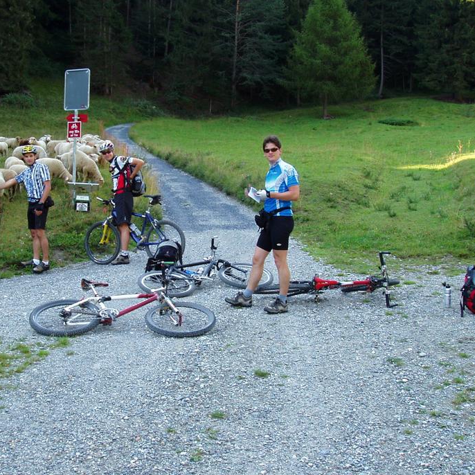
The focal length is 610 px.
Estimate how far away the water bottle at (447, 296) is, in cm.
766.4
